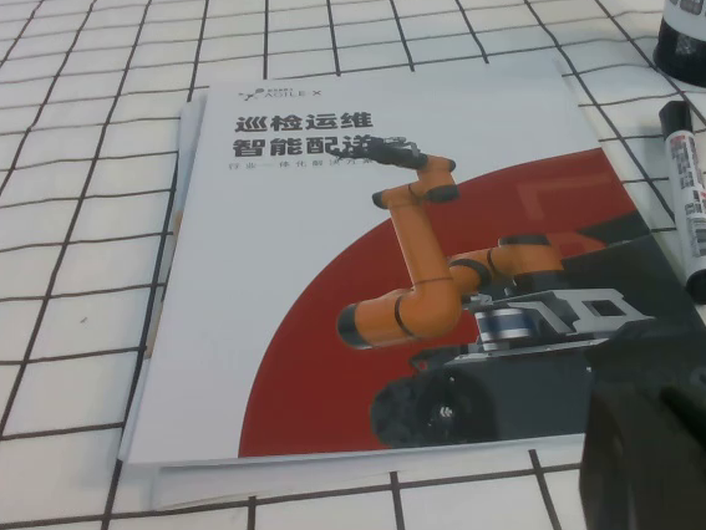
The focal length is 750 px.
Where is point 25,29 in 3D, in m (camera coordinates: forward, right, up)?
(0.595, -0.254, 0.183)

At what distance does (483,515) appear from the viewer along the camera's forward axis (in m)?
0.24

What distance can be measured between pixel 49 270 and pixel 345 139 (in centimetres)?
16.8

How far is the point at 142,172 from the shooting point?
419 mm

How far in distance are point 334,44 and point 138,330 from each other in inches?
11.37

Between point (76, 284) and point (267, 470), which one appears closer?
point (267, 470)

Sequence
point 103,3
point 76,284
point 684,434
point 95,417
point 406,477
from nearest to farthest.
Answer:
point 684,434 → point 406,477 → point 95,417 → point 76,284 → point 103,3

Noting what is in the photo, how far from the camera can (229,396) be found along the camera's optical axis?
279mm

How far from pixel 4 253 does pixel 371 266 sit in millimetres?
181

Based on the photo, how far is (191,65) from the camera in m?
0.52

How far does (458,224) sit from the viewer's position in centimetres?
35.2

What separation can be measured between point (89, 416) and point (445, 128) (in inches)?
9.52

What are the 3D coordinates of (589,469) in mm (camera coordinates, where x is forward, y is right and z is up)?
(112, 35, -30)

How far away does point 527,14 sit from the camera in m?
0.54

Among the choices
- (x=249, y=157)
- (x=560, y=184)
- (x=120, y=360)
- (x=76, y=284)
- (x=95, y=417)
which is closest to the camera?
(x=95, y=417)

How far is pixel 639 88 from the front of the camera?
443 mm

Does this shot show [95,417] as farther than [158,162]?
No

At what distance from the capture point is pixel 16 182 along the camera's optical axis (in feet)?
1.38

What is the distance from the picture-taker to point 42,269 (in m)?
0.36

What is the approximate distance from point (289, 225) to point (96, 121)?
0.598ft

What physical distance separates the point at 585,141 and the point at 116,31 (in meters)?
0.37

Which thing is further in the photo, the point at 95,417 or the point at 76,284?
the point at 76,284

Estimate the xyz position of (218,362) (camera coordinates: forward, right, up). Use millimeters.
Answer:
(293, -52, -38)
